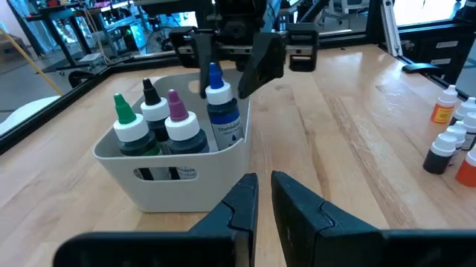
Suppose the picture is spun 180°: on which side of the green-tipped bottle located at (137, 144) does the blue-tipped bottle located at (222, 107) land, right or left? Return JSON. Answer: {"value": "left"}
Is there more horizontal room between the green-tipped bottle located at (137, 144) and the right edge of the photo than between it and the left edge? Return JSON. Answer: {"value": "yes"}
